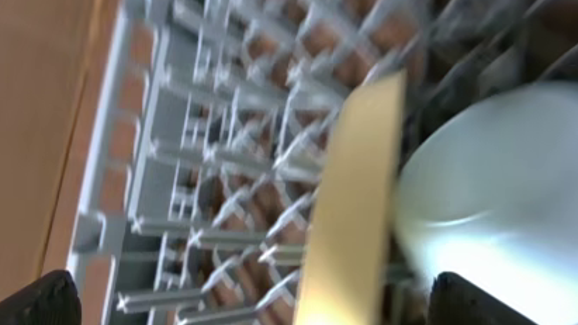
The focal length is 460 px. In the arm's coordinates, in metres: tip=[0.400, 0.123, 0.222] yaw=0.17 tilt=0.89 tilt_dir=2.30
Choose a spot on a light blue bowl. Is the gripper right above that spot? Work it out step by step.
Light blue bowl: pixel (537, 207)
Going straight down, the gripper lands at: (343, 288)
Gap right in the image ≈ 0.054 m
Gap up in the image ≈ 0.027 m
Image right, in the arm's axes = (cos(yaw), sin(yaw)) = (cos(0.17), sin(0.17)) = (0.986, 0.169)
Image up, in the arm's axes = (-sin(yaw), cos(yaw)) = (-0.169, 0.986)
Move = gap right · image right + gap up · image up = 0.054 · (0.986, 0.169) + 0.027 · (-0.169, 0.986) = (0.049, 0.036) m
New position = tip + move = (0.400, 0.123) + (0.049, 0.036) = (0.449, 0.159) m
Distance to move = √(0.049² + 0.036²) = 0.061 m
Lined up (within 0.02 m)? 0.061 ≥ 0.02, so no
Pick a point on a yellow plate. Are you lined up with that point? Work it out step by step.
Yellow plate: pixel (348, 234)
Going straight down, the gripper lands at: (343, 288)
Gap right in the image ≈ 0.001 m
Gap up in the image ≈ 0.016 m
Image right, in the arm's axes = (cos(yaw), sin(yaw)) = (cos(0.17), sin(0.17)) = (0.986, 0.169)
Image up, in the arm's axes = (-sin(yaw), cos(yaw)) = (-0.169, 0.986)
Move = gap right · image right + gap up · image up = 0.001 · (0.986, 0.169) + 0.016 · (-0.169, 0.986) = (-0.002, 0.016) m
New position = tip + move = (0.400, 0.123) + (-0.002, 0.016) = (0.398, 0.139) m
Distance to move = √((-0.002)² + 0.016²) = 0.016 m
Lined up (within 0.02 m)? 0.016 < 0.02, so yes
